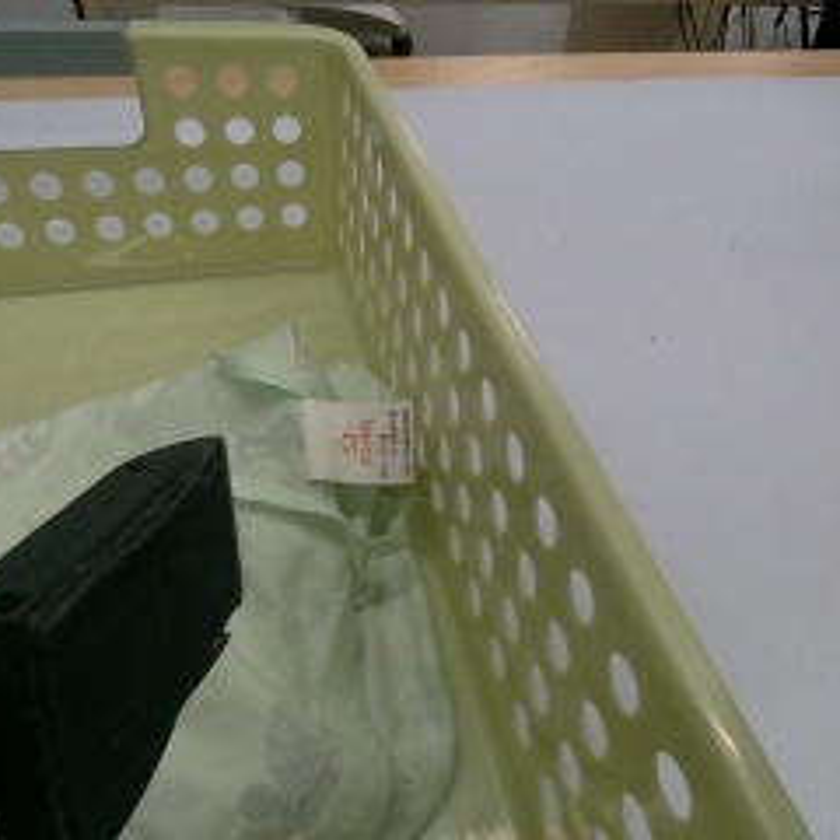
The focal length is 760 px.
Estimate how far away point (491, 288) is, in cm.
15.1
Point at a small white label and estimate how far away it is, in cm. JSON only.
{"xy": [355, 432], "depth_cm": 18.5}
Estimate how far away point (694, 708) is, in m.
0.10
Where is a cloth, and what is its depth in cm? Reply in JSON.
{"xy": [313, 740], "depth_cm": 14.3}
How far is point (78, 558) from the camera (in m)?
0.07
